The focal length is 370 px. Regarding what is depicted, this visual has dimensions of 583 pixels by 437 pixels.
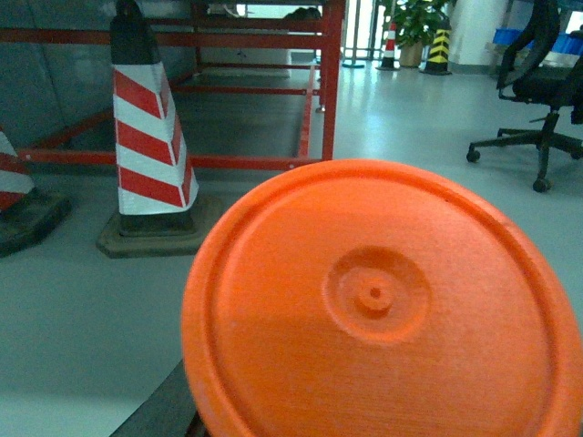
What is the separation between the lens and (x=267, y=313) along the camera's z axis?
0.07 meters

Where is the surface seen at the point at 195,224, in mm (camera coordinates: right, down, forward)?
(-324, -6, 1160)

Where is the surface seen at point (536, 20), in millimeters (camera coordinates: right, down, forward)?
(961, -829, 1464)

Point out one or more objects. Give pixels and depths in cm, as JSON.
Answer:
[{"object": "orange disc", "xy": [383, 306], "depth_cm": 7.2}]

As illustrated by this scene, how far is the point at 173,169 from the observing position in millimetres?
1055

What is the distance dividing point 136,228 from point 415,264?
1154 millimetres

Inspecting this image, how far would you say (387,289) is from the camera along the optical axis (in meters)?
0.07

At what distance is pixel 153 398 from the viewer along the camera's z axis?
8.6cm

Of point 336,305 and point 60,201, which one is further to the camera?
point 60,201

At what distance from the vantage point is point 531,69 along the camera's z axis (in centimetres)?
151.0

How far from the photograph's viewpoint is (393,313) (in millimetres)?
73

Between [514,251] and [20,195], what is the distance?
1.42 meters

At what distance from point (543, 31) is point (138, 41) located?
1.50m

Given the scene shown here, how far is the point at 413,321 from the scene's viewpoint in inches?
2.85

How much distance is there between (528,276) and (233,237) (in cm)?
5.9

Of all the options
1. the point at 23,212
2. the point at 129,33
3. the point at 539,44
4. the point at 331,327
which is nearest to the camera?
the point at 331,327

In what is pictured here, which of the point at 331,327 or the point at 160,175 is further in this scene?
the point at 160,175

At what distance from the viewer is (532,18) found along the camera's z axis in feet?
4.89
